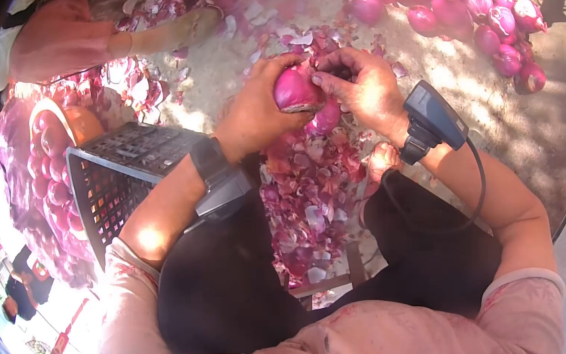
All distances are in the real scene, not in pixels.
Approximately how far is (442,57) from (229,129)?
55.6cm

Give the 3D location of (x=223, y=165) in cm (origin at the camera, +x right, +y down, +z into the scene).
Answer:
(-6.7, -1.3, 25.0)

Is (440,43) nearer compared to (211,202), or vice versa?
(211,202)

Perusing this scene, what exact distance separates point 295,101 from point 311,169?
33.1 cm

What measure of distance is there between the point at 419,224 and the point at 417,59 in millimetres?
423

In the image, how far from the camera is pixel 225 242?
233 mm

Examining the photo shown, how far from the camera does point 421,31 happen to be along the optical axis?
1.337 feet

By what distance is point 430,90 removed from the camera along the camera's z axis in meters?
0.167

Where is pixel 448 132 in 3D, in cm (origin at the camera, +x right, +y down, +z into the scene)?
(14.9, -4.3, 16.7)

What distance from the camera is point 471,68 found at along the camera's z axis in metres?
0.419

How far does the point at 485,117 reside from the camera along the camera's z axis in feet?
1.518

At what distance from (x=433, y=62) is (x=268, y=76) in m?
0.469

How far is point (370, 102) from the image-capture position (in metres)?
0.216

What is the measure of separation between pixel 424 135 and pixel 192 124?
0.558 metres

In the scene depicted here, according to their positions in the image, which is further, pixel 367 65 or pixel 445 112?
pixel 367 65

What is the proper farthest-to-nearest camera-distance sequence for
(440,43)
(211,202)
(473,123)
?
(473,123)
(440,43)
(211,202)

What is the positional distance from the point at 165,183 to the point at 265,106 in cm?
14.7

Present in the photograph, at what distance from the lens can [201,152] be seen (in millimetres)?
247

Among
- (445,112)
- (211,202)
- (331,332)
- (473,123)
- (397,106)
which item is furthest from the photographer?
(473,123)

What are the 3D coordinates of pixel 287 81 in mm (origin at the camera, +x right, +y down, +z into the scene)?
(3, -112, 254)

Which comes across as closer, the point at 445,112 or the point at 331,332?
the point at 445,112

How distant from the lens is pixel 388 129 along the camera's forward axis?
8.62 inches

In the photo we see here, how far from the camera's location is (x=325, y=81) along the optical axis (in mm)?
236
